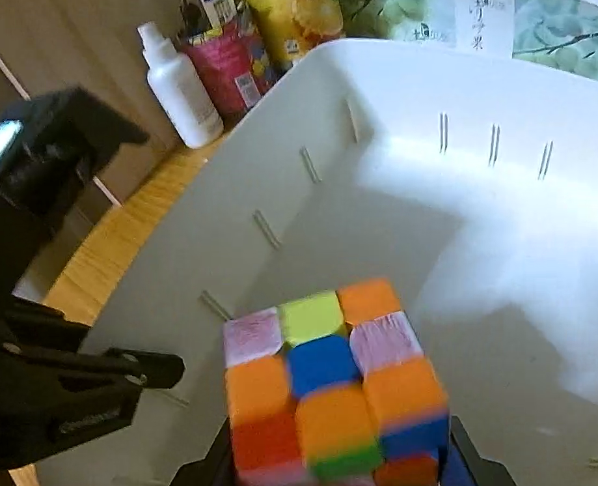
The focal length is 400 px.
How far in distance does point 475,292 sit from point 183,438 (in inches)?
7.91

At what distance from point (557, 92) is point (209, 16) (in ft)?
0.918

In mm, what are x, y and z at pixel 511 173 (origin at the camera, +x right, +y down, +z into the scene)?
(156, -58, 269)

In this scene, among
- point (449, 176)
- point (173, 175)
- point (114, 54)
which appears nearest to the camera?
point (449, 176)

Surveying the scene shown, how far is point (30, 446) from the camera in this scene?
0.310 ft

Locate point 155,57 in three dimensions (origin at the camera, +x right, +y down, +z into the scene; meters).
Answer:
(-0.134, -0.177, 0.329)

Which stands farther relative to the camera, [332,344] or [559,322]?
[559,322]

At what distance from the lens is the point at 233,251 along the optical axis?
248 millimetres

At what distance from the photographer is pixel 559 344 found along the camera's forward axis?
0.192 meters

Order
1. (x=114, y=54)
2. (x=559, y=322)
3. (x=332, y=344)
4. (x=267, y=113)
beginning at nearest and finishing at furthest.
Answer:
(x=332, y=344) → (x=559, y=322) → (x=267, y=113) → (x=114, y=54)

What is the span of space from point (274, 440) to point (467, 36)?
42.6cm

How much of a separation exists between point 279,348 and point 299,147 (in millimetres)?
197

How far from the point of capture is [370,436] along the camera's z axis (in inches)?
3.56

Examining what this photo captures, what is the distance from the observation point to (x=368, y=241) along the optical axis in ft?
0.898

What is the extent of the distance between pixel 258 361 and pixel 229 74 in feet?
1.102

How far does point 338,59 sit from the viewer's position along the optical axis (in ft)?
0.904

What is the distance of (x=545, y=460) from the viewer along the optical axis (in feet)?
0.519

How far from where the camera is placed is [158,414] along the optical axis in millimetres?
207

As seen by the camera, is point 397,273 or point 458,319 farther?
point 397,273

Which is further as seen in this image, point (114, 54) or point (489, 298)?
point (114, 54)

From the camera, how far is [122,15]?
0.310 m

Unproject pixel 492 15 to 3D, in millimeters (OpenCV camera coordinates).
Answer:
(181, -240, 325)
